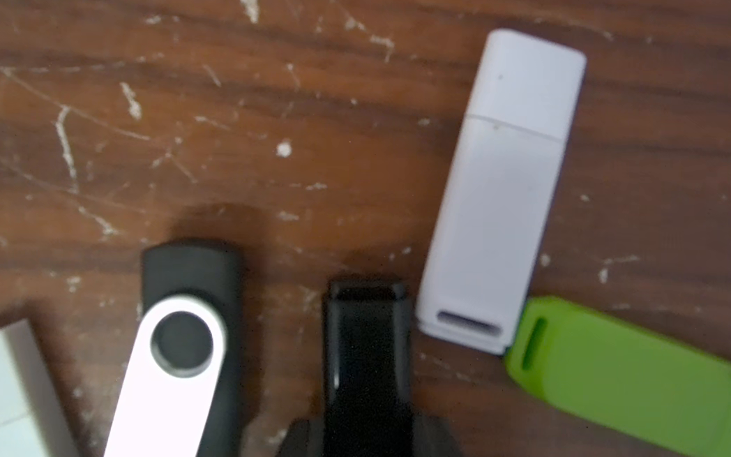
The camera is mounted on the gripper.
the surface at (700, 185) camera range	104 mm
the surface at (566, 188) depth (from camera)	102 mm
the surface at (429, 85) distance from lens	99 mm
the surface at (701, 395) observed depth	100 mm
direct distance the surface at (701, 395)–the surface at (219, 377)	96 mm
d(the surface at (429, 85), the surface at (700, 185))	62 mm
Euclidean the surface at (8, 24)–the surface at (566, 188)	123 mm
